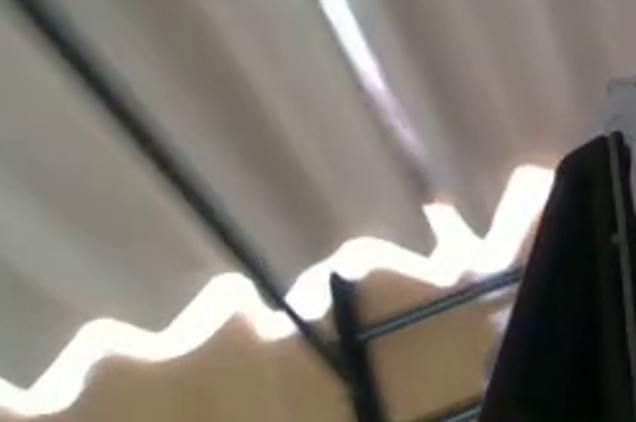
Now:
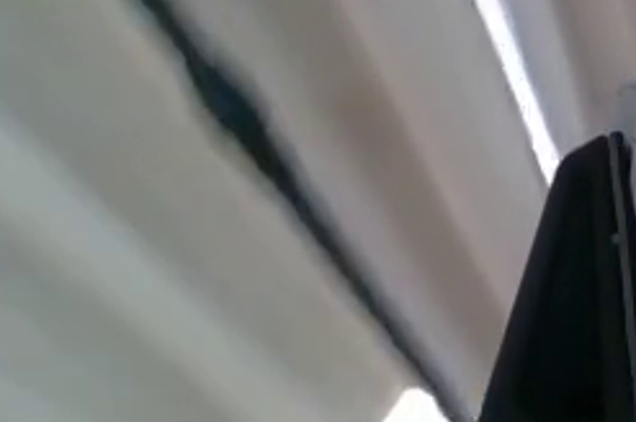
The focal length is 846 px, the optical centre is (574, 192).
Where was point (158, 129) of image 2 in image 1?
out of view
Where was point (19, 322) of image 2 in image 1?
out of view
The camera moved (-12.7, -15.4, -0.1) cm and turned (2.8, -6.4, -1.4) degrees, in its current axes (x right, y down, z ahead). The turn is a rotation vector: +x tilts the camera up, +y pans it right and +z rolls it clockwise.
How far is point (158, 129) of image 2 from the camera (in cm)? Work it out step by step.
Same point in image 1: out of view, so can't triangulate
Estimated depth ~ 72.3 cm
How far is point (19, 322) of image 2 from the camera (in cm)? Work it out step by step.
Same point in image 1: out of view, so can't triangulate
Estimated depth ~ 85.8 cm
